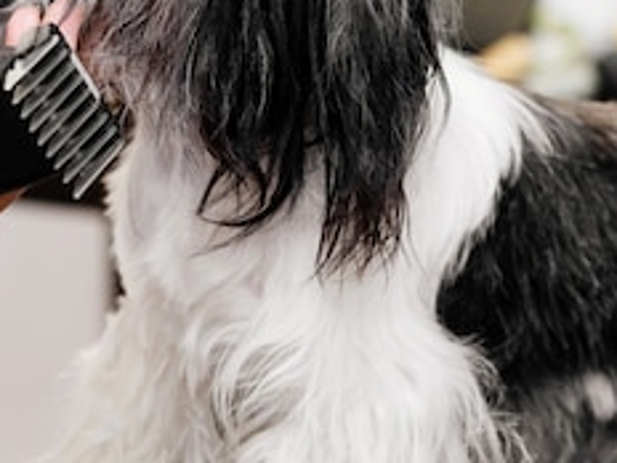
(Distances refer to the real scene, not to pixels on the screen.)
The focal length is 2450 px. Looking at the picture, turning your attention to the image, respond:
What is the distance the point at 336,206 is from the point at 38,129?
20cm

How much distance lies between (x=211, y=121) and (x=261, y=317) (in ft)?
0.43

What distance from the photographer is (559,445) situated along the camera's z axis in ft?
4.78

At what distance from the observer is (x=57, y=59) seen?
1.13 meters

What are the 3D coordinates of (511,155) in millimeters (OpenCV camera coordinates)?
(114, -42, 1372)

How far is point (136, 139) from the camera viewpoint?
4.31ft

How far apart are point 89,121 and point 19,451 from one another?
5.85 ft

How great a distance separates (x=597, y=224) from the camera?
1.40m

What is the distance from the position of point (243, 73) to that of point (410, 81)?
0.09 meters

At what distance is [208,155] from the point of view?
4.19 ft

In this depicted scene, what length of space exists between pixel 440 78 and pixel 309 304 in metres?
0.14

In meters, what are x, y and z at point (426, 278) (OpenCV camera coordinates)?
(0.06, 0.03, 1.34)

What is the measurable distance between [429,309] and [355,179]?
131 millimetres

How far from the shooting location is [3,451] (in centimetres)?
289

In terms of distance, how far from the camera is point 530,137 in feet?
4.58

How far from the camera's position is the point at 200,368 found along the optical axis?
53.6 inches

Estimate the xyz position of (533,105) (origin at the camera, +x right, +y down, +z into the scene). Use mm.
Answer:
(130, -73, 1426)

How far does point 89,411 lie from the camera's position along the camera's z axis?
59.3 inches
